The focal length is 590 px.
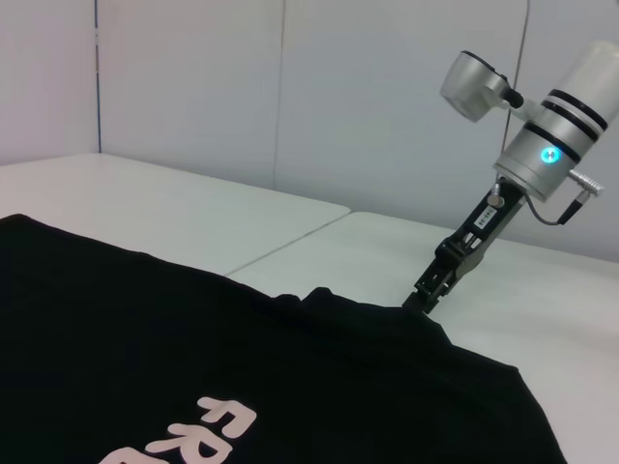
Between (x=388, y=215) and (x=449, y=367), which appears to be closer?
(x=449, y=367)

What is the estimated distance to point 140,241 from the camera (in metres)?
0.712

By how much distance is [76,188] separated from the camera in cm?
90.3

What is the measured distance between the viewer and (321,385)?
44.2 cm

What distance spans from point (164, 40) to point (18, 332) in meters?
0.679

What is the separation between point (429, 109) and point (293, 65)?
23.0cm

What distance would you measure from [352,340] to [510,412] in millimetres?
137

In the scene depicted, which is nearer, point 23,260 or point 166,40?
point 23,260

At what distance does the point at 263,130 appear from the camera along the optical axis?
991 mm

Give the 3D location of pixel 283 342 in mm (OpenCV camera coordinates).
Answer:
(-16, 91, 496)

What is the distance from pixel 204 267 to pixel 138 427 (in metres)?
0.290

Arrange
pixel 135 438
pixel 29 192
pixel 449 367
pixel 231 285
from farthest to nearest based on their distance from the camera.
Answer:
pixel 29 192
pixel 231 285
pixel 449 367
pixel 135 438

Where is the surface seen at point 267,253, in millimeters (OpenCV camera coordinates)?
(-43, 23, 715)

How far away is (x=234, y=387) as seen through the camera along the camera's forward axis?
431mm

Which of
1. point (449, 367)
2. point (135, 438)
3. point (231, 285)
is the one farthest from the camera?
point (231, 285)

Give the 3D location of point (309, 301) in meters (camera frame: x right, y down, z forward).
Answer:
(0.007, 0.064, 0.566)

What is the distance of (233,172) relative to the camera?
103.4 cm

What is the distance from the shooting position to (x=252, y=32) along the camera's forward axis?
954 mm

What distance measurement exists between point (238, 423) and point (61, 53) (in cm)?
84.5

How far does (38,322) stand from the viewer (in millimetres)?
498

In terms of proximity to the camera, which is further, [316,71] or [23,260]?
[316,71]

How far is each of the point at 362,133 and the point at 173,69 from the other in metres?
0.357

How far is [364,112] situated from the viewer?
36.04 inches
